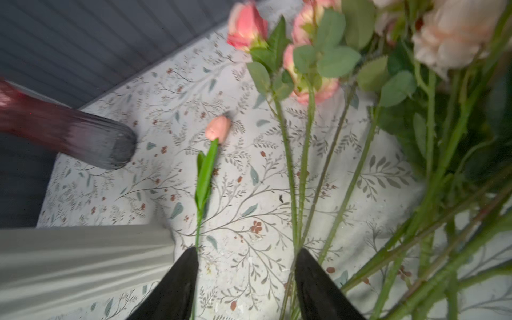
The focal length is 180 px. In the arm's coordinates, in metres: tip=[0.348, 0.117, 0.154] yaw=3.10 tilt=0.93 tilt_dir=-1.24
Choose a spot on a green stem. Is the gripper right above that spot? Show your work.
Green stem: at (303, 178)
Spot straight below the gripper: (297, 242)
Offset right in the image ≈ 0.016 m
Offset up in the image ≈ 0.071 m
Image right, in the arm's axes = (cos(yaw), sin(yaw)) = (cos(3.10), sin(3.10)) = (-0.999, 0.042)
Image up, in the arm's axes = (-sin(yaw), cos(yaw)) = (-0.042, -0.999)
Move = offset right · image right + offset up · image up = 0.016 · (-0.999, 0.042) + 0.071 · (-0.042, -0.999) = (-0.019, -0.070) m
Target = tip + move = (0.348, 0.117) + (-0.019, -0.070) = (0.329, 0.047) m
Length of the move = √((-0.019)² + (-0.070)²) = 0.073 m
Lined up (within 0.02 m)? 0.073 ≥ 0.02, so no
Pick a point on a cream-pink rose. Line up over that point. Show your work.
Cream-pink rose: at (246, 22)
Spot straight below the gripper: (297, 242)
Offset right in the image ≈ -0.036 m
Offset up in the image ≈ 0.301 m
Image right, in the arm's axes = (cos(yaw), sin(yaw)) = (cos(3.10), sin(3.10)) = (-0.999, 0.042)
Image up, in the arm's axes = (-sin(yaw), cos(yaw)) = (-0.042, -0.999)
Move = offset right · image right + offset up · image up = -0.036 · (-0.999, 0.042) + 0.301 · (-0.042, -0.999) = (0.023, -0.302) m
Target = tip + move = (0.348, 0.117) + (0.023, -0.302) = (0.371, -0.185) m
Length of the move = √(0.023² + (-0.302)²) = 0.303 m
Already lined up (within 0.02 m)? 0.303 ≥ 0.02, so no
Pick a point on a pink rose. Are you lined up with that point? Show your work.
Pink rose: at (329, 87)
Spot straight below the gripper: (297, 242)
Offset right in the image ≈ 0.064 m
Offset up in the image ≈ 0.168 m
Image right, in the arm's axes = (cos(yaw), sin(yaw)) = (cos(3.10), sin(3.10)) = (-0.999, 0.042)
Image up, in the arm's axes = (-sin(yaw), cos(yaw)) = (-0.042, -0.999)
Move = offset right · image right + offset up · image up = 0.064 · (-0.999, 0.042) + 0.168 · (-0.042, -0.999) = (-0.071, -0.165) m
Target = tip + move = (0.348, 0.117) + (-0.071, -0.165) = (0.277, -0.048) m
Length of the move = √((-0.071)² + (-0.165)²) = 0.180 m
Lined up (within 0.02 m)? 0.180 ≥ 0.02, so no
